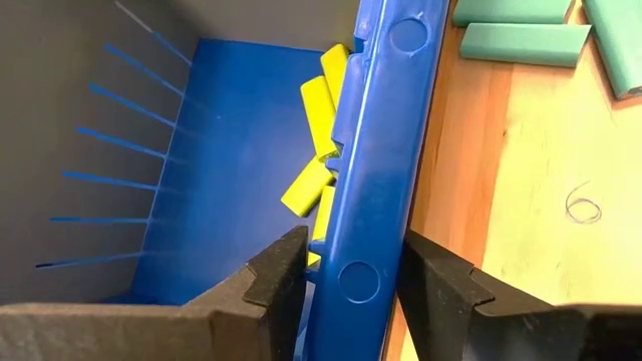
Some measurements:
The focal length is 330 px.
Question: Is the lime yellow-green rectangular block at <302, 195> positioned less than 0.2 m from the arm's fingertips?
Answer: yep

Question: Does the end effector need a leftward or rightward shift to align with the lime-yellow block at <315, 91>? Tell me briefly.
Answer: My answer: left.

Question: By how much should the gripper move forward to bring its tips level with the lime-yellow block at <315, 91>? Tell me briefly.
Answer: It's 0.183 m.

